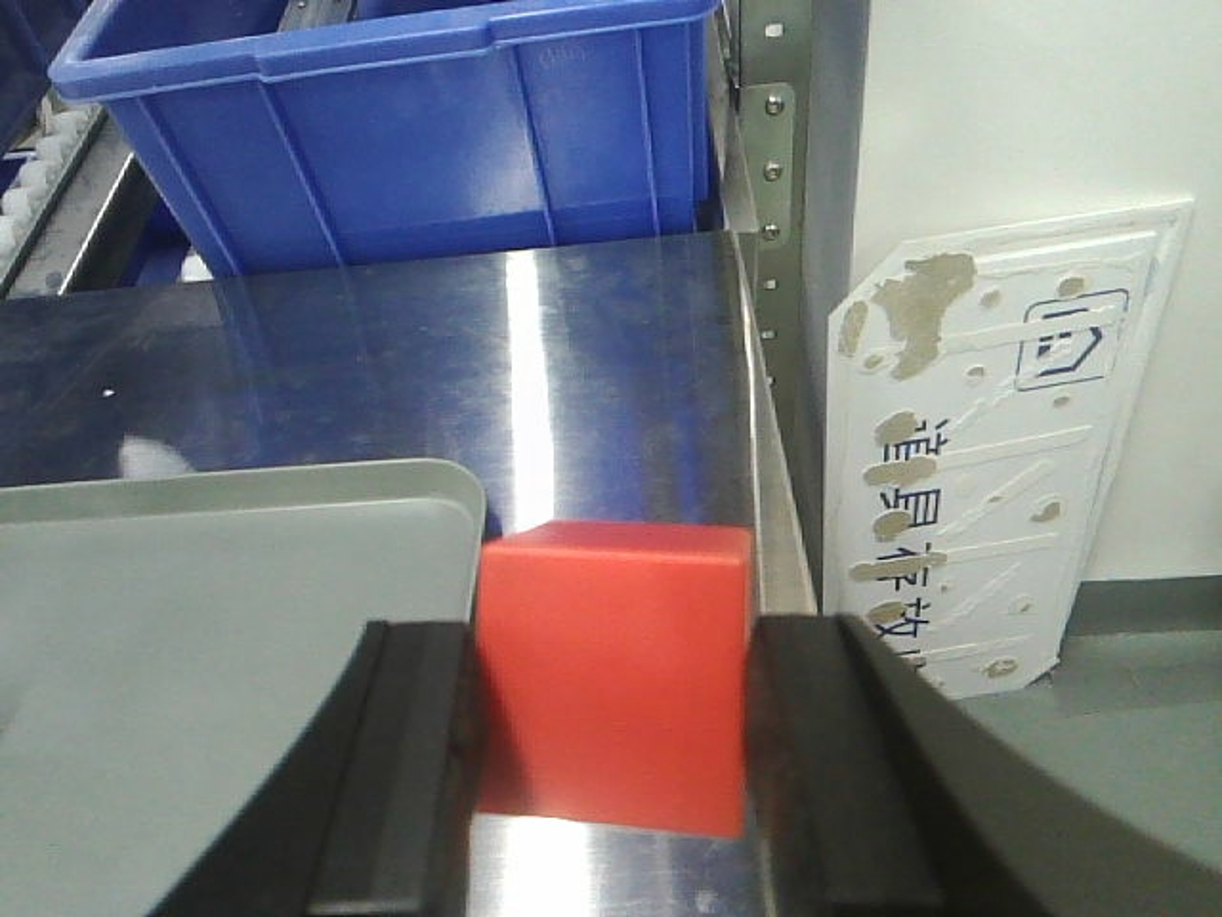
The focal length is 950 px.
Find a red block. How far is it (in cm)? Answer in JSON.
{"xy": [608, 621], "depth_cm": 11.0}
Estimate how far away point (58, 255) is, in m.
0.668
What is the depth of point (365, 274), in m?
0.581
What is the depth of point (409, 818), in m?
0.080
